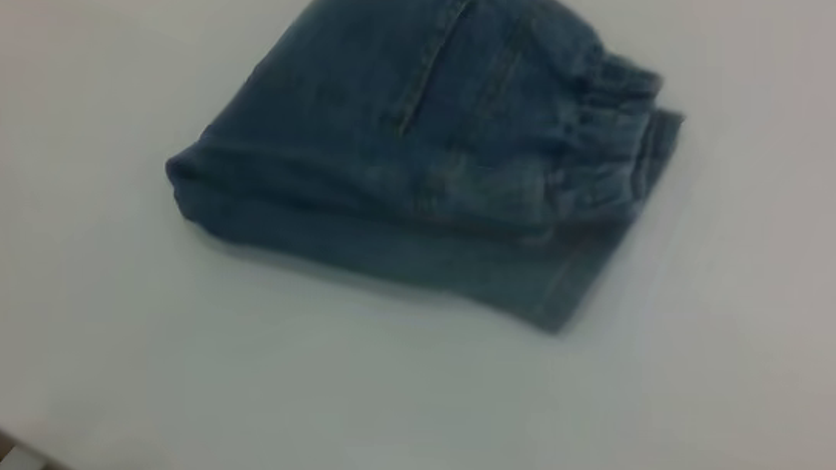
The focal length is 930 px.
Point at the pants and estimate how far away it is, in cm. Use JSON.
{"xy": [436, 130], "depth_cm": 57.4}
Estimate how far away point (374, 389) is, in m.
0.501
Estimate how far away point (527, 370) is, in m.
0.501
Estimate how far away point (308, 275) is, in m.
0.544
